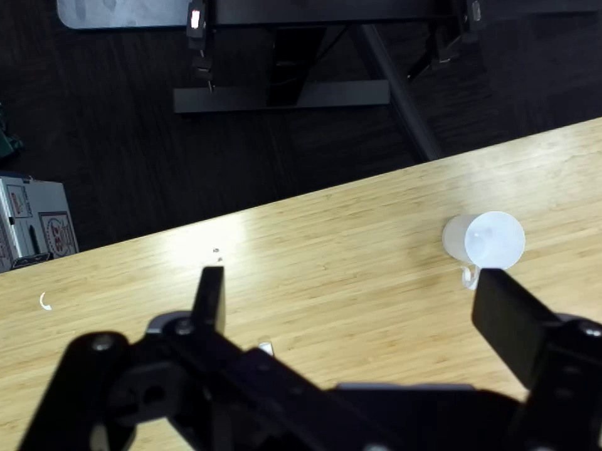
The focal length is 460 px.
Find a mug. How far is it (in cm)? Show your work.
Location: (495, 241)
Edges: (454, 258), (518, 221)
Size in pixels = √((518 - 454)² + (258 - 221)²) = 74 px
Real size ≈ 9.0 cm
Distance = focal length × real size / size in pixels = 460 × 9.0 / 74 = 55.9 cm
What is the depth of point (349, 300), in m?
0.652
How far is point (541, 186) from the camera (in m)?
0.636
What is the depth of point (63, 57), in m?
1.397
